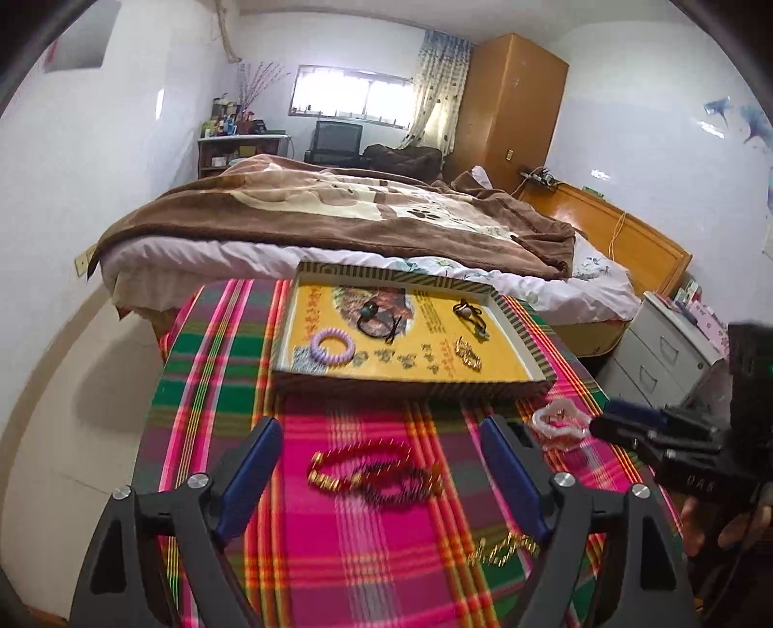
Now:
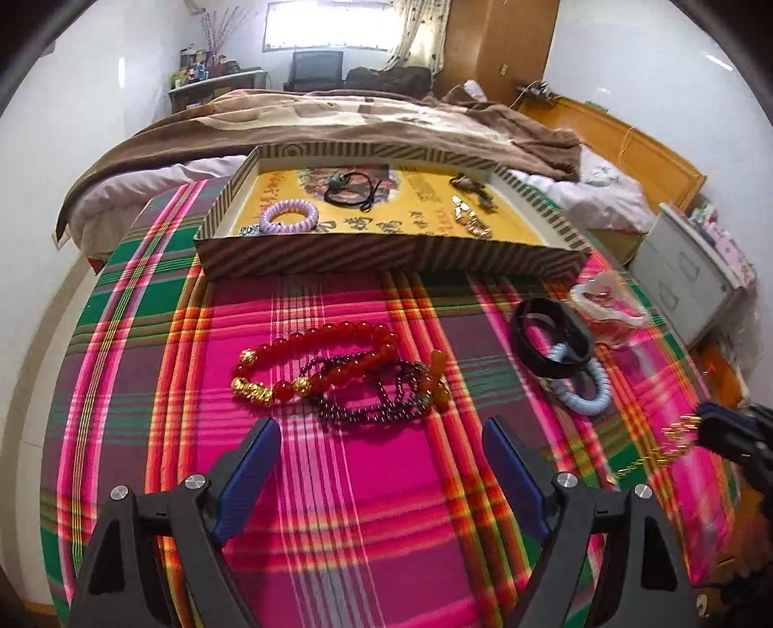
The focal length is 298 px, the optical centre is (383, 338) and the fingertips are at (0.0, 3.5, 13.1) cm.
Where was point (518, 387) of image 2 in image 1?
[487, 484]
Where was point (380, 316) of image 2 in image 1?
[401, 433]
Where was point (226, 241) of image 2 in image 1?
[295, 374]
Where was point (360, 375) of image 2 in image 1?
[390, 474]
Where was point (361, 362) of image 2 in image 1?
[391, 467]
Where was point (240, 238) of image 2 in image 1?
[309, 374]
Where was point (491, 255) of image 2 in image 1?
[478, 390]
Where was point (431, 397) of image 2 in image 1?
[431, 488]
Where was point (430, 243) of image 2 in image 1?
[436, 386]
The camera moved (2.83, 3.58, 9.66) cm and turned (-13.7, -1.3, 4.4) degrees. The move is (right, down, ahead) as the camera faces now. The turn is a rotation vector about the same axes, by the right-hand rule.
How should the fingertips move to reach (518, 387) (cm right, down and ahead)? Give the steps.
Match in image 1: (487, 484)
Lens distortion: too large to triangulate
Depth ≈ 15.9 cm
Right of the camera ≈ 7.9 cm
Down from the camera ≈ 2.9 cm
Offset = (right, down, depth) − fingertips = (7.9, 2.9, 15.9) − (0.0, 3.5, 13.1) = (7.9, -0.6, 2.8) cm
Would the fingertips close on that exact spot? no
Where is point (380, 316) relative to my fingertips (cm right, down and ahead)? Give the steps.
Match in image 1: (401, 433)
Lens distortion: too large to triangulate
Depth ≈ 18.1 cm
Right of the camera = (x − centre x) × depth / focal length = (380 − 383) × 18.1 / 298 = -0.2 cm
Down from the camera = (y − centre y) × depth / focal length = (316 − 338) × 18.1 / 298 = -1.3 cm
Offset = (right, down, depth) − fingertips = (-0.2, -1.3, 18.1) − (0.0, 3.5, 13.1) = (-0.2, -4.8, 5.0) cm
Would the fingertips close on that exact spot? no
